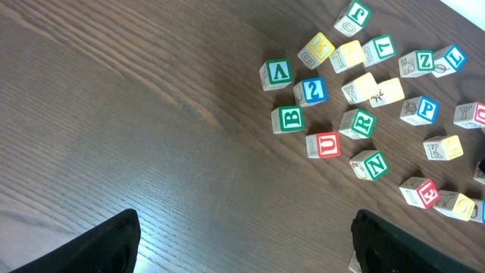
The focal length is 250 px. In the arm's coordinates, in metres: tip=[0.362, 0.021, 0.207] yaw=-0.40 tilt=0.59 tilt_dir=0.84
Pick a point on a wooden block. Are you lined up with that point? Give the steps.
Wooden block: at (418, 189)
Going straight down, the gripper lands at: (207, 180)
Error right in the picture ≈ 0.277 m
Error up in the picture ≈ -0.013 m
Picture right, in the arm's axes = (cos(yaw), sin(yaw)) = (cos(-0.40), sin(-0.40)) = (0.921, -0.389)
Picture up, in the arm's axes = (-sin(yaw), cos(yaw)) = (0.389, 0.921)
Move = error right × picture right + error up × picture up = 0.277 × (0.921, -0.389) + (-0.013) × (0.389, 0.921) = (0.250, -0.120) m
Goal = tip + move = (0.362, 0.021) + (0.250, -0.120) = (0.612, -0.099) m
Length of the move = √(0.250² + (-0.120)²) = 0.277 m
Lined up (within 0.02 m)? 0.277 ≥ 0.02, so no
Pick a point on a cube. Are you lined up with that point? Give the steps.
Cube: at (275, 70)
Going straight down, the gripper lands at: (207, 180)
Error right in the picture ≈ 0.077 m
Error up in the picture ≈ 0.132 m
Picture right, in the arm's axes = (cos(yaw), sin(yaw)) = (cos(-0.40), sin(-0.40)) = (0.921, -0.389)
Picture up, in the arm's axes = (-sin(yaw), cos(yaw)) = (0.389, 0.921)
Move = error right × picture right + error up × picture up = 0.077 × (0.921, -0.389) + 0.132 × (0.389, 0.921) = (0.122, 0.092) m
Goal = tip + move = (0.362, 0.021) + (0.122, 0.092) = (0.484, 0.113) m
Length of the move = √(0.122² + 0.092²) = 0.153 m
Lined up (within 0.02 m)? 0.153 ≥ 0.02, so no
